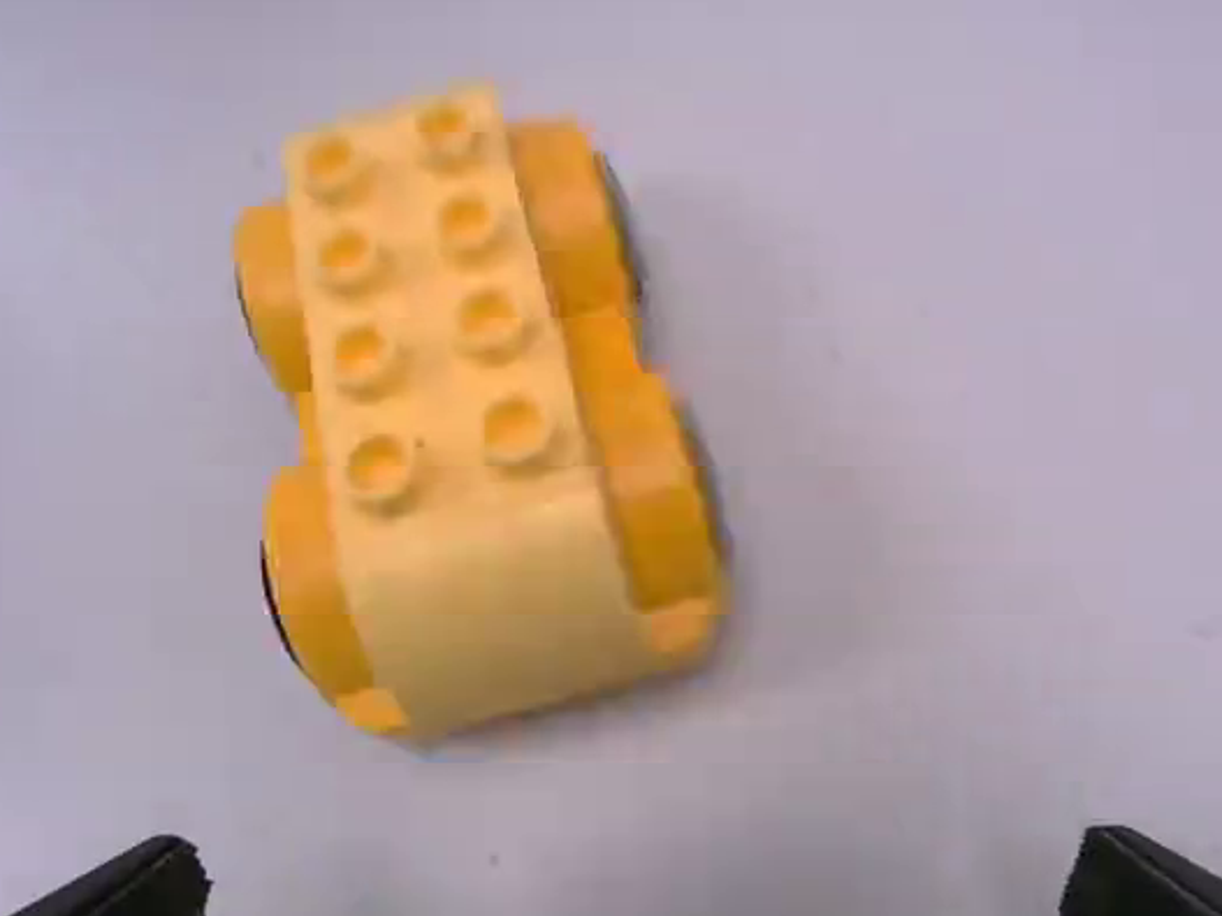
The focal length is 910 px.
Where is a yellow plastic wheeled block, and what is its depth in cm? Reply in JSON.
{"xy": [471, 427], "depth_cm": 10.3}
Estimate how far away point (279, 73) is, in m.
0.188
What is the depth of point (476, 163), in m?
0.118
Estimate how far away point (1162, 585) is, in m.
0.128
